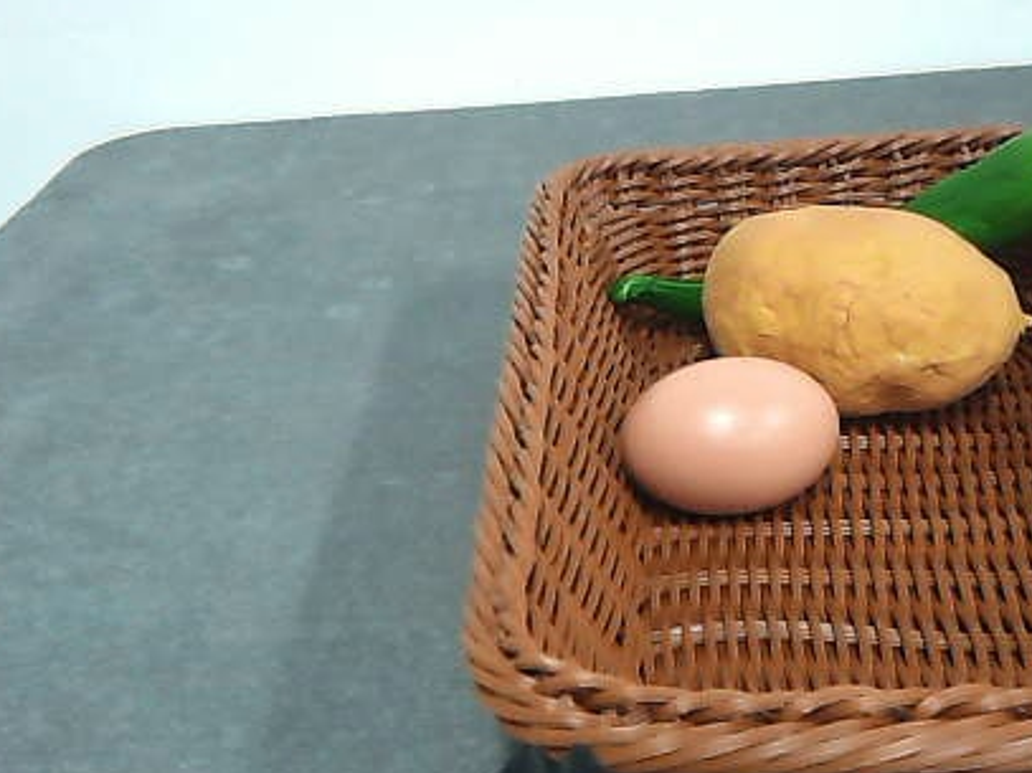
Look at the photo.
Input: Looking at the picture, what's the actual width of the pale egg, in cm? Number only.
Output: 5.9
Input: Estimate the true distance between the orange-yellow fruit located at x=863, y=310 and the pale egg located at x=728, y=434. (in cm) Number only.
Output: 5.9
Input: Which is closer to where the photo was taken from, the wicker basket or the orange-yellow fruit?
Output: wicker basket
Input: Could you figure out which of the pale egg and the green pepper is farther away?
Output: green pepper
